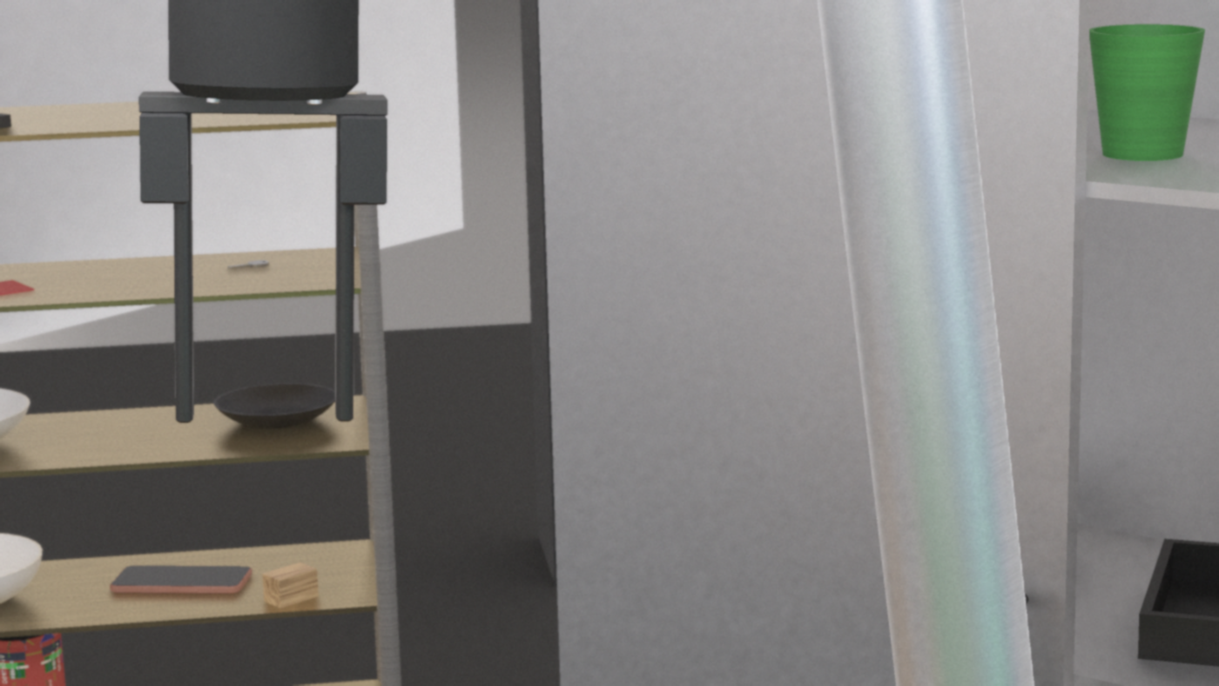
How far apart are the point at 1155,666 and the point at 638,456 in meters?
0.380

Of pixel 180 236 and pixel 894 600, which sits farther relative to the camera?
pixel 180 236

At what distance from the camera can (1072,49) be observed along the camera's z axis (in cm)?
134.2

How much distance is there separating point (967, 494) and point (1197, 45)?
0.821 meters

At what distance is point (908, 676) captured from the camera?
69.7 cm

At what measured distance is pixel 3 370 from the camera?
16.158ft

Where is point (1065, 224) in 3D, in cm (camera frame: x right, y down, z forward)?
(27.1, -7.1, 136.8)

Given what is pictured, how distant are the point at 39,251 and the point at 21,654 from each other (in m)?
2.835

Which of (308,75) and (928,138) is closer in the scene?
(928,138)

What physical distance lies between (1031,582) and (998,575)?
76.6 centimetres

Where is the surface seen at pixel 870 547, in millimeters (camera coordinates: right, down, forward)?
(170, 133, 1501)

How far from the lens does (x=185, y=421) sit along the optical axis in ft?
2.674

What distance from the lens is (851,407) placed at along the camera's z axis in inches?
58.57

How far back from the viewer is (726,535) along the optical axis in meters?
1.572

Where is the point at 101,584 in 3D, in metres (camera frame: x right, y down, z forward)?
(-0.556, 0.265, 2.516)

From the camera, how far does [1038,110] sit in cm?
136.3

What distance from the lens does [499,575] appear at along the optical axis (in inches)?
140.37

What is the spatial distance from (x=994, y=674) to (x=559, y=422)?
0.969 meters

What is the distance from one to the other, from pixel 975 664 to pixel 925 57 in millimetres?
181

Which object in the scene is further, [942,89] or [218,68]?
[218,68]

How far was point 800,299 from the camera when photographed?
1.495 meters
